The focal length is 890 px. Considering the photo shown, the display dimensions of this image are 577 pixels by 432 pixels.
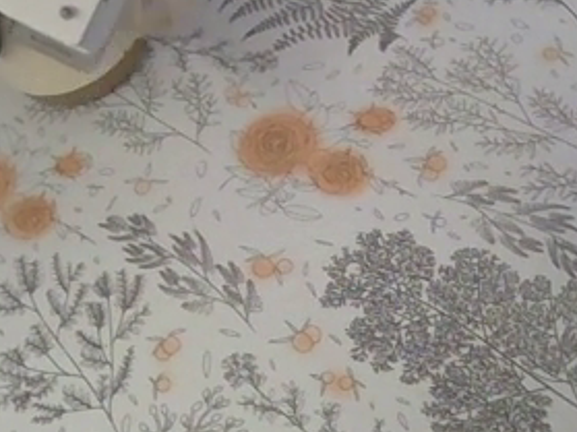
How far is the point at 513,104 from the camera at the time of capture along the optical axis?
0.484m

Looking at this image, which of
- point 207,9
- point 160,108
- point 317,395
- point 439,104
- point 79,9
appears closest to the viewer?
point 79,9

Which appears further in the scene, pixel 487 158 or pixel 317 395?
pixel 487 158

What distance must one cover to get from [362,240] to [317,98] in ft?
0.324

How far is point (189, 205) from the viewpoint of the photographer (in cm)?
48.5

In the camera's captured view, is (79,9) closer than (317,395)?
Yes

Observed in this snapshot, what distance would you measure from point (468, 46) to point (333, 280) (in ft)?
0.547

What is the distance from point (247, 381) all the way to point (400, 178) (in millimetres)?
135

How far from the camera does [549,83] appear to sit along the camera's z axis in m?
0.488

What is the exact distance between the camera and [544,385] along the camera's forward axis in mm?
400

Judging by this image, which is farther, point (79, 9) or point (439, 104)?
point (439, 104)

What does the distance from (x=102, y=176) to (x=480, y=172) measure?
21.0 cm

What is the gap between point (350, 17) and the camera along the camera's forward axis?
0.538 m

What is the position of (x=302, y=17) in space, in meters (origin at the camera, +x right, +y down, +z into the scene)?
(0.010, -0.121, 0.545)

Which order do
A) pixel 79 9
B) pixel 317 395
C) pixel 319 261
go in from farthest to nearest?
pixel 319 261
pixel 317 395
pixel 79 9

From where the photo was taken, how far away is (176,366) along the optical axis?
0.437 metres

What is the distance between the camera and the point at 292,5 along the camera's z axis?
0.552 meters

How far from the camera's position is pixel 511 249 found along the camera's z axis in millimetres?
439

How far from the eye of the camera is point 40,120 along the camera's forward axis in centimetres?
53.5

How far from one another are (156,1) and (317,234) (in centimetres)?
20.7

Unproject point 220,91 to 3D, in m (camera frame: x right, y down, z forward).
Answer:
(-0.039, -0.072, 0.524)

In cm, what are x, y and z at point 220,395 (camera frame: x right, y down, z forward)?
(-3.2, 8.6, 42.5)
